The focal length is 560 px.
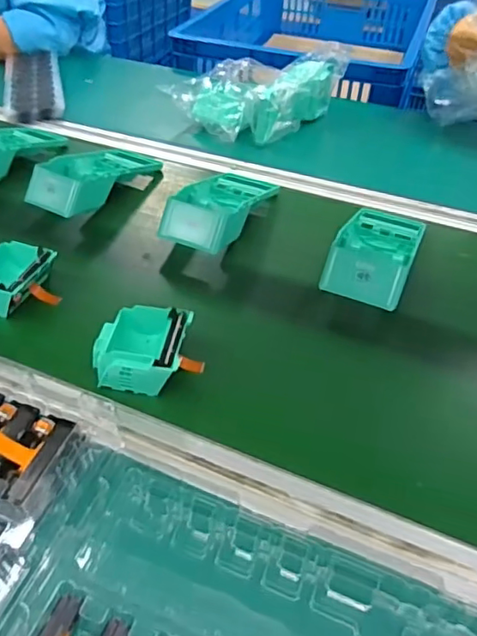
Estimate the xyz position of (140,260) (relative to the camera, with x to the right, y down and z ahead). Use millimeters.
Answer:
(-115, -68, 654)

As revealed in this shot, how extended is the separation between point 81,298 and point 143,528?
0.887ft

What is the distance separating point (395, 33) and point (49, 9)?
104.5 cm

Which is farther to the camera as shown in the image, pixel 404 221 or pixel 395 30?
pixel 395 30

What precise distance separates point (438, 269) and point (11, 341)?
19.47 inches

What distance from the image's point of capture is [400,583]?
36.3 cm

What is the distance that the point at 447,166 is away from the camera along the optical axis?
969mm

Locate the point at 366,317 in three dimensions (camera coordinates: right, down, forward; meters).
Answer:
(0.134, -0.002, 0.599)

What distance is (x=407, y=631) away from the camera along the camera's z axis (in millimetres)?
365

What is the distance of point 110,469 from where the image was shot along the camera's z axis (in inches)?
16.39

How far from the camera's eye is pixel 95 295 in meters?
0.596

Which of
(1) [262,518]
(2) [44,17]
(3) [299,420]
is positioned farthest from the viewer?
(2) [44,17]

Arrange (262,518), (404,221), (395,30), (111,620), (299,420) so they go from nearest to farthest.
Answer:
(111,620) → (262,518) → (299,420) → (404,221) → (395,30)

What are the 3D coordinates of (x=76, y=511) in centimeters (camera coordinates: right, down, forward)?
(-11.2, 13.3, 39.5)

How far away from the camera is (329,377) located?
0.585 metres

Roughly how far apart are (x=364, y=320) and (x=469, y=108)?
508 mm

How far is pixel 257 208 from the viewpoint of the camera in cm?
73.5

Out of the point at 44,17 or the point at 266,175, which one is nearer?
the point at 266,175

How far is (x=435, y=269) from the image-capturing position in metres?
0.691

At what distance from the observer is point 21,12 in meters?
1.081

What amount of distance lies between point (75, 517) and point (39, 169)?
44.5 centimetres

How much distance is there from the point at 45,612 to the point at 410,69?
1.045m

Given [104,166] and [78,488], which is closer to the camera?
[78,488]
